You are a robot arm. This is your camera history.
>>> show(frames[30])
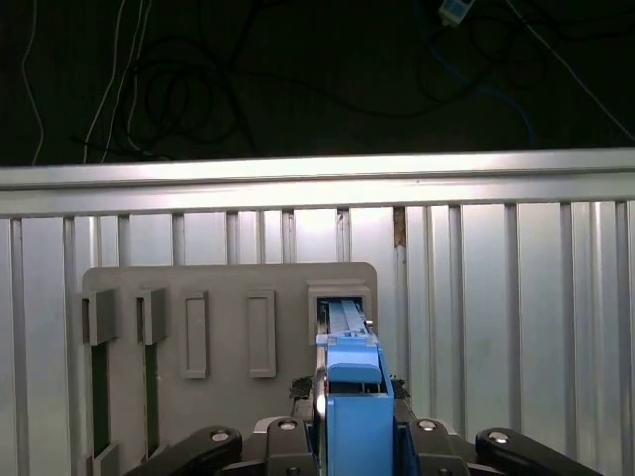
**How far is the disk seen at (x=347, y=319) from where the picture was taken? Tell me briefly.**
189 mm, roughly.

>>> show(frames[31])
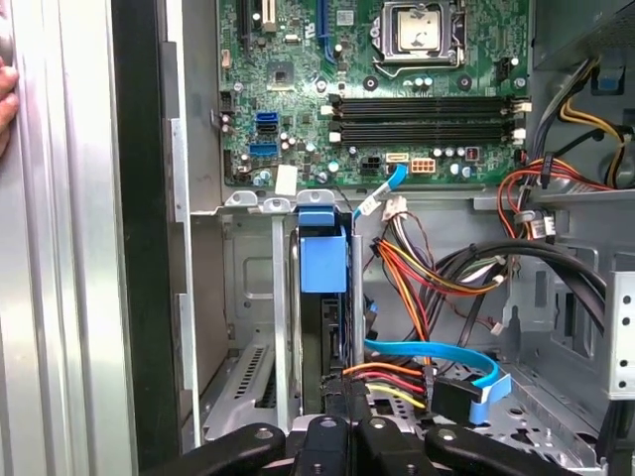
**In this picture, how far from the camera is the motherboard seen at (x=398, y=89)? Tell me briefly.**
It's about 314 mm away.

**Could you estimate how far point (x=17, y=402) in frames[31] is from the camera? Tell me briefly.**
The camera is 355 mm from point (x=17, y=402) in frames[31].

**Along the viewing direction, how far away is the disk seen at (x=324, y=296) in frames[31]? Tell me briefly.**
Its depth is about 189 mm.

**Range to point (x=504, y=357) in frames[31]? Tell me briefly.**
About 342 mm.

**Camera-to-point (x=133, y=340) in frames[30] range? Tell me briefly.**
The camera is 254 mm from point (x=133, y=340) in frames[30].

